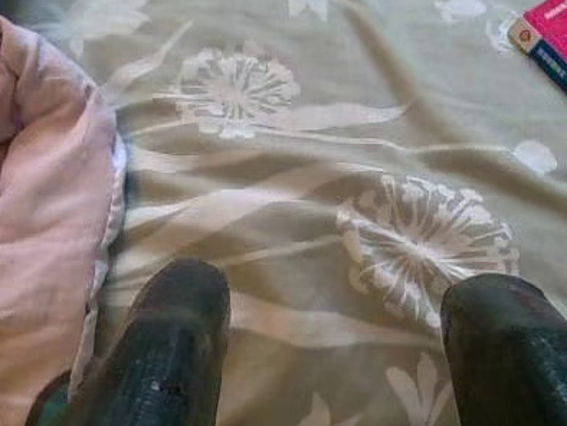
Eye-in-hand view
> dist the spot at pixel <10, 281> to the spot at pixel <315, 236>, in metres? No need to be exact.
roughly 0.12 m
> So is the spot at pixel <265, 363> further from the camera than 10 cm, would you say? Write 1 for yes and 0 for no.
1
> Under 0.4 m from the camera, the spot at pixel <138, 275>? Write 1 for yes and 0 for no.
1
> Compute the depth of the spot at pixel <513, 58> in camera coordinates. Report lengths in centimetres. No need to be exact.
roughly 30 cm
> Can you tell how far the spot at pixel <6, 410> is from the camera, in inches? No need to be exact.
roughly 8 in
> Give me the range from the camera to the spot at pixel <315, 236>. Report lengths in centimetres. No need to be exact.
roughly 25 cm
